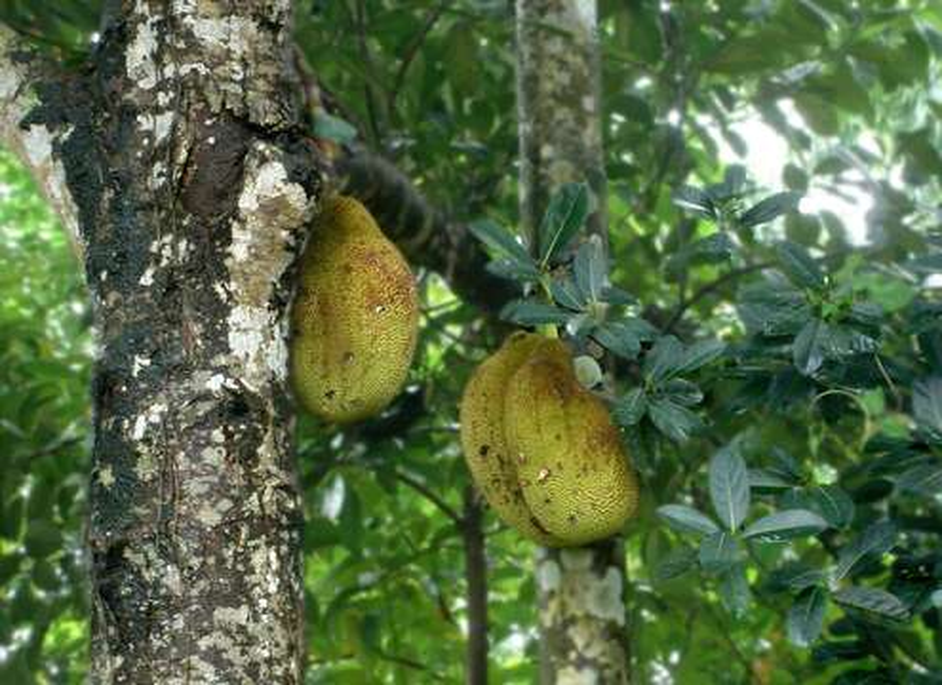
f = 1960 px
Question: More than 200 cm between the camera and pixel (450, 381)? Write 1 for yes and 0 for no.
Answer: 1

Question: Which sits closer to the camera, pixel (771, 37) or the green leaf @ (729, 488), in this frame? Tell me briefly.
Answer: Closer: the green leaf @ (729, 488)

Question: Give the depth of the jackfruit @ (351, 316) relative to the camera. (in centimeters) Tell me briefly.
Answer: It's about 317 cm away.

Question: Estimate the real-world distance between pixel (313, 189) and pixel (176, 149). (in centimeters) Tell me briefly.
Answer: I get 21 cm.

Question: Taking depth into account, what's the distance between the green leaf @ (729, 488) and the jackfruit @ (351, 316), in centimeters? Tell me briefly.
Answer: About 69 cm, straight-line.

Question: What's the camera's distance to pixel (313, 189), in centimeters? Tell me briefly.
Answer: Looks like 285 cm.

